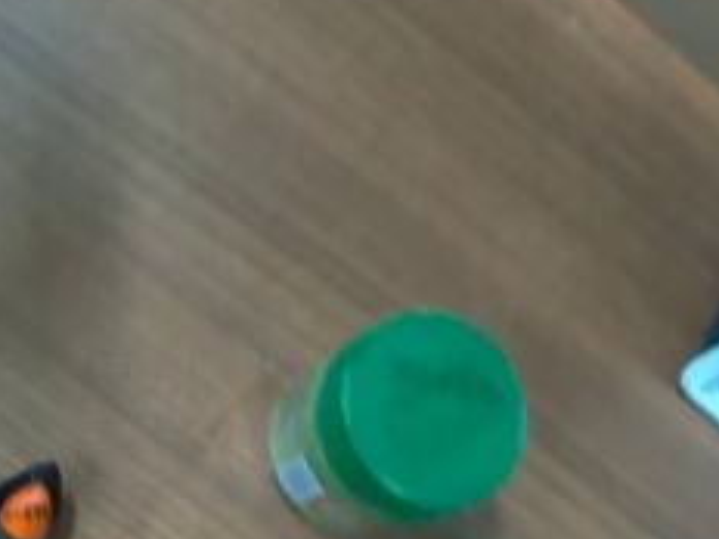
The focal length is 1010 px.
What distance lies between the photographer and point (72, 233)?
0.388 m

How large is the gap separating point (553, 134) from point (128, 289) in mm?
223

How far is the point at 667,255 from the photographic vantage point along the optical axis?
1.624 ft

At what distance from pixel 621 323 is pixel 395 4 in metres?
0.183

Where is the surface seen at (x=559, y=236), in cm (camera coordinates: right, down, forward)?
(9.1, -1.5, 47.5)

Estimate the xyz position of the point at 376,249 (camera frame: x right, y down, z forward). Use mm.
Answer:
(6, -8, 436)

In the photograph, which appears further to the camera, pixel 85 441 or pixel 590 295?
pixel 590 295

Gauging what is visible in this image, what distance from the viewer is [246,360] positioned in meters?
0.397

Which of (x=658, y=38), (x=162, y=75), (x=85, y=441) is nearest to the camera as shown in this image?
(x=85, y=441)

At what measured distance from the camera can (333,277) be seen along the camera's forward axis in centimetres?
42.4

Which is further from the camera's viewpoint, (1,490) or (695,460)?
(695,460)

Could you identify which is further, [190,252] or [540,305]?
[540,305]

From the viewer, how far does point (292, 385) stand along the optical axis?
15.75 inches

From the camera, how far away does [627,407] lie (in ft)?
1.499

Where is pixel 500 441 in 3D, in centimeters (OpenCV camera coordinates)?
(4.5, 5.6, 33.0)

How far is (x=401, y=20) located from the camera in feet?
1.588

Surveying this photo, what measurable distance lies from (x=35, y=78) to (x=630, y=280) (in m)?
0.282

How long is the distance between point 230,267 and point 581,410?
16.6 cm

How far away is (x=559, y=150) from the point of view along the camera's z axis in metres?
0.493

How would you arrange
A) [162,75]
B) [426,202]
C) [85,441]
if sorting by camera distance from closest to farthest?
[85,441] < [162,75] < [426,202]

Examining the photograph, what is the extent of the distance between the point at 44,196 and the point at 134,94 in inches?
2.41

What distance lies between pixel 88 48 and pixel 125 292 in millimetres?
109

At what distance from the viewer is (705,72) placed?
54.7 cm
